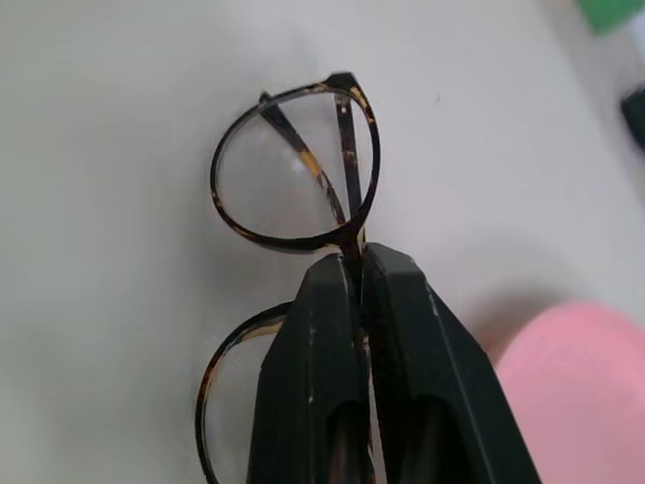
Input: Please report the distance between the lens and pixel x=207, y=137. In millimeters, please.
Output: 132
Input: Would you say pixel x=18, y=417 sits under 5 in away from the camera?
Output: Yes.
